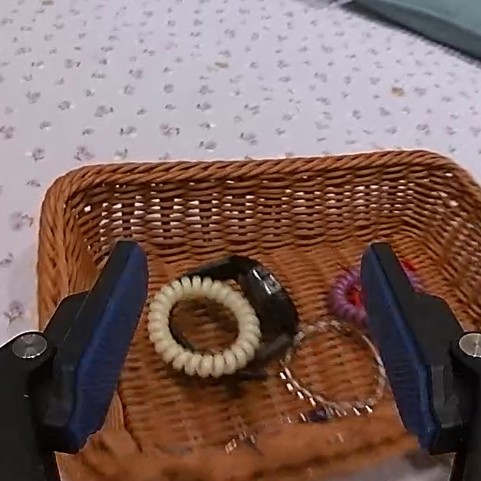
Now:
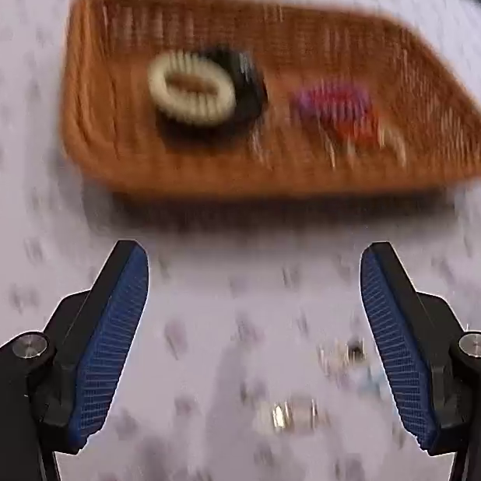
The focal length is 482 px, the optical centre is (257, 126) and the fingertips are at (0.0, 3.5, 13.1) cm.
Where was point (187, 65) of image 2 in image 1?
[197, 292]
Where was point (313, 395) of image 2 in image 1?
out of view
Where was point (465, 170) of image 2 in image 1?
out of view
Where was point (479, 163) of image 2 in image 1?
out of view
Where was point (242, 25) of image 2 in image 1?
[258, 197]
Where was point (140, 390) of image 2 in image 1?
out of view
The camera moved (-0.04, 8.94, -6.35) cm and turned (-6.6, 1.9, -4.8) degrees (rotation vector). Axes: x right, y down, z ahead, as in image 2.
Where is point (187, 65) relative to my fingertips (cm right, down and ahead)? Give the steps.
Same point in image 1: (197, 292)
Lens distortion: small
Without the rotation = (197, 292) rotated by (6.6, -1.9, 4.8) degrees = (172, 227)
Disparity in y = 227 - 65 = 162 px
Pixels from centre = 227 - 126 = 101 px
Depth = (focal length * move down - pixels from centre * move ahead) / disparity = (482 * 8.94 - 101 * (-6.35)) / 162 = (4309.08 - (-641.35)) / 162 = 4950.43 / 162 = 30.6 cm
Right of the camera = (x - centre x) * depth / focal length = (187 - 257) * 30.6 / 482 = -4.4 cm
Down from the camera = (y - centre y) * depth / focal length = (65 - 126) * 30.6 / 482 = -3.9 cm
From the fingertips = (right, down, depth) - fingertips = (-4.4, -3.9, 30.6) - (0.0, 3.5, 13.1) = (-4.4, -7.4, 17.5) cm
Is that point where the fingertips would close? no
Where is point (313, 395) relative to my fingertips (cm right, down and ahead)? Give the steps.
Same point in image 1: out of view, so can't triangulate
Depth ~ 20.1 cm
Right of the camera ~ 2.6 cm
Down from the camera ~ 12.7 cm
From the fingertips = (right, down, depth) - fingertips = (2.6, 12.7, 20.1) - (0.0, 3.5, 13.1) = (2.6, 9.2, 7.0) cm
Is that point where the fingertips would close? no
